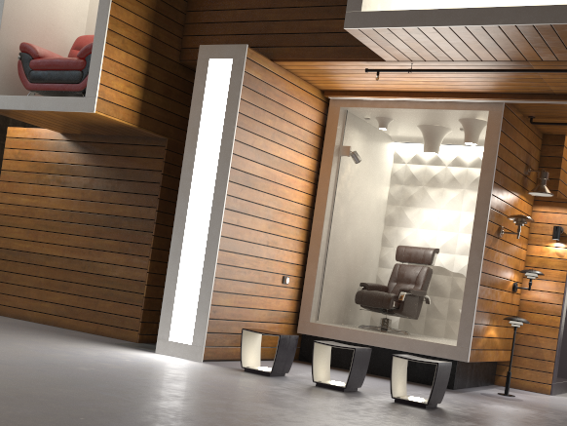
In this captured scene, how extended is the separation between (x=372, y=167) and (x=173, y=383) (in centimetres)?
510

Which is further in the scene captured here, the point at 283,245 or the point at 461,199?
the point at 461,199

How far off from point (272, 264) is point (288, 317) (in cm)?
75

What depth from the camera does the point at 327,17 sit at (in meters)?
8.61

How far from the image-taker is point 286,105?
30.1 ft

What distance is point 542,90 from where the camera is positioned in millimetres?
8429

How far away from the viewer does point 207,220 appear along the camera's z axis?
330 inches

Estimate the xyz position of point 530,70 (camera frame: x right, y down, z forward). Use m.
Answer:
(2.16, -1.24, 7.60)

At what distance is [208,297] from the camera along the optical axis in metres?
8.26

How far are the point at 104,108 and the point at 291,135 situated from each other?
6.57 feet

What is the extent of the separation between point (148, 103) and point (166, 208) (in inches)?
45.2

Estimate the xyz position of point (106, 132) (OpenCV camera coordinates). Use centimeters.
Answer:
(-193, -88, 956)

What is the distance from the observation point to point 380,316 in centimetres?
1103

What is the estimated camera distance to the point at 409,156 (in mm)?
11156

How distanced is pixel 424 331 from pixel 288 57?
158 inches

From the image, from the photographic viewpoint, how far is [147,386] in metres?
6.03

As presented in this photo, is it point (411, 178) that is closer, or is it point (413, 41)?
point (413, 41)

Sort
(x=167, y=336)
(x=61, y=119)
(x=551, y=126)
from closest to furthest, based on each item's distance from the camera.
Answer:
(x=167, y=336) → (x=61, y=119) → (x=551, y=126)

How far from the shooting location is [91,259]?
969cm

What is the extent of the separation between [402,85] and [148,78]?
263 cm

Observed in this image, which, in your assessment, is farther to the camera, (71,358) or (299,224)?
(299,224)

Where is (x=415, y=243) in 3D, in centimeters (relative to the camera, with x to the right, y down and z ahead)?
(168, 39, 1095)

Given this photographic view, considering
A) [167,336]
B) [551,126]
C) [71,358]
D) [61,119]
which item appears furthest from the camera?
[551,126]
